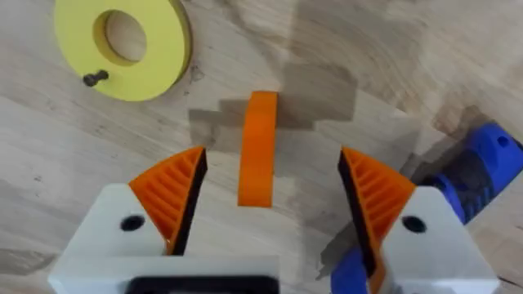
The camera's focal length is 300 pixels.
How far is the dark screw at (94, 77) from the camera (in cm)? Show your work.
Real size ≈ 1.6 cm
Edge pixels: (84, 83), (106, 72)
Size in pixels = sqrt((106 - 84)^2 + (83 - 72)^2) = 25 px
Distance from the camera = focal length * real size / size in pixels = 300 * 1.6 / 25 = 19.2 cm
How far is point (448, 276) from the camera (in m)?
0.093
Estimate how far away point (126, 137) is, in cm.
25.8
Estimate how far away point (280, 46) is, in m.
0.217
